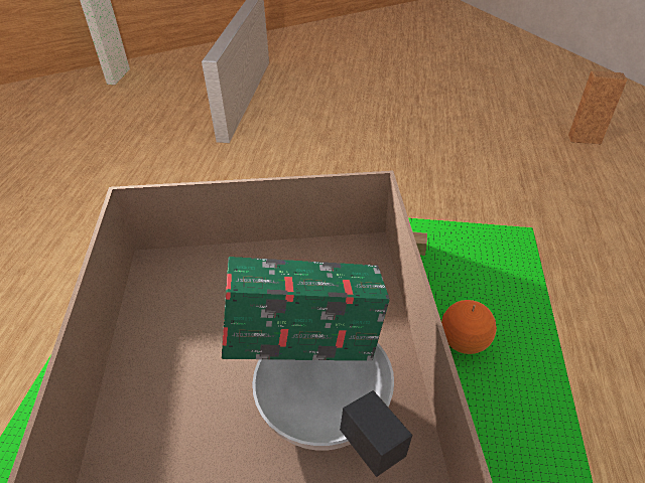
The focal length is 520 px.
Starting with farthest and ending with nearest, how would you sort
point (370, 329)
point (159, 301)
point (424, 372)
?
point (159, 301)
point (424, 372)
point (370, 329)

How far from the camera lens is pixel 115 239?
735mm

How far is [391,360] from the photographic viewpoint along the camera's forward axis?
2.165 feet

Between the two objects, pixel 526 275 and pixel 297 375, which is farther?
pixel 526 275

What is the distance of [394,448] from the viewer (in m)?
0.472

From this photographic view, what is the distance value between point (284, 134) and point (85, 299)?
1.918 meters

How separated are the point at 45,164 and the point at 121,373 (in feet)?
6.355

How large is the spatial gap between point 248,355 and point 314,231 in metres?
0.311

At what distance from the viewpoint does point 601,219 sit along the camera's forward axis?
6.464ft

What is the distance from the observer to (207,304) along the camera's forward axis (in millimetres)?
736

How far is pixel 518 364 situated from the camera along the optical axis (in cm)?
65.3

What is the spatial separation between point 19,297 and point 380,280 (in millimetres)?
1578

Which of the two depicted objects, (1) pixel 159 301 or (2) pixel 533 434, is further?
(1) pixel 159 301

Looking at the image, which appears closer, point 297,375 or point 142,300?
point 297,375

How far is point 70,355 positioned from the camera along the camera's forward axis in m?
0.569

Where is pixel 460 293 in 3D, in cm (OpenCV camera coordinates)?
(19.9, 7.5, 74.4)

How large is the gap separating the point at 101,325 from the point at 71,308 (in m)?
0.084

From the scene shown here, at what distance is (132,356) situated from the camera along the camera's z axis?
0.676 metres

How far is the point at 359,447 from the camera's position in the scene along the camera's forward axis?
1.633 ft

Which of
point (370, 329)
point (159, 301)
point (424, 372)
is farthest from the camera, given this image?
point (159, 301)

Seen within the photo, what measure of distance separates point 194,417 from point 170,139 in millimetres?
2007

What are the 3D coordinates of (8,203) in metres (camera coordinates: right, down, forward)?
(-1.209, -0.146, 2.098)

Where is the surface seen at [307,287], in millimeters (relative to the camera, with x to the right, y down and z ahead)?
(-14, 46, 529)
